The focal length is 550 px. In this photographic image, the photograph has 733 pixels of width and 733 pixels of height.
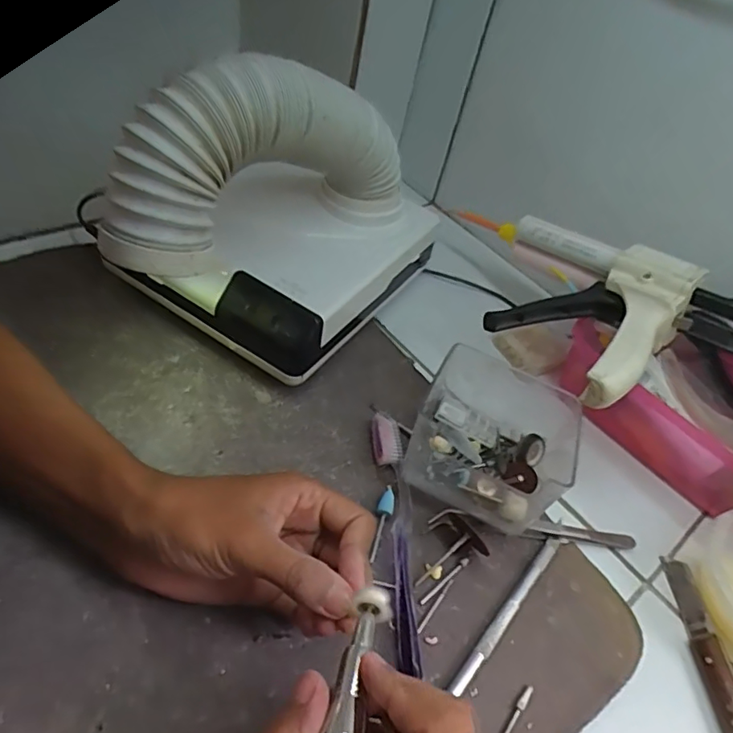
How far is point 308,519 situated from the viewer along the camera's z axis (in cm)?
29.3

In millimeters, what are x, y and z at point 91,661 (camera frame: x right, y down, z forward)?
(-135, 145, 269)

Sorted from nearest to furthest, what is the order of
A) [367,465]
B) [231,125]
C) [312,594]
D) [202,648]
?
[312,594] → [202,648] → [231,125] → [367,465]

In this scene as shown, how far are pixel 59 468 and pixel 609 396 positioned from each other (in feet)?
1.034

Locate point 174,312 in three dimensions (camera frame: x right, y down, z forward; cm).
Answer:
(-14.7, -4.2, 41.9)

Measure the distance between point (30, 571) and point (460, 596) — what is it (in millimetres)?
238

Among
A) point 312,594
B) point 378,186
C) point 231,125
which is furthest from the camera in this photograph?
point 378,186

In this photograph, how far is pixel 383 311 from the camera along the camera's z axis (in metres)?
0.473

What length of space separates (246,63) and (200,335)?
0.619ft

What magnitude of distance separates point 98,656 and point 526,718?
0.726 feet

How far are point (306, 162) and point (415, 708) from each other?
31.0 cm

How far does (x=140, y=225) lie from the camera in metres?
0.298

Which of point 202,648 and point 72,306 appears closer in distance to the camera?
point 202,648

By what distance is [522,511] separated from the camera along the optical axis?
336 mm

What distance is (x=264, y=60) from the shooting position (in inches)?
13.20

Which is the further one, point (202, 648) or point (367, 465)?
point (367, 465)

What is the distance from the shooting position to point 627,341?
0.358m

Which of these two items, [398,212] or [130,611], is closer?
[130,611]

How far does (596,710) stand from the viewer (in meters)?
0.295

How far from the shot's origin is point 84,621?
0.280 metres

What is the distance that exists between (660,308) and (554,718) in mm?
261

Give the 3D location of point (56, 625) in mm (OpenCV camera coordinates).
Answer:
(-157, 131, 276)

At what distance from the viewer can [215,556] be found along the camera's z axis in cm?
25.4
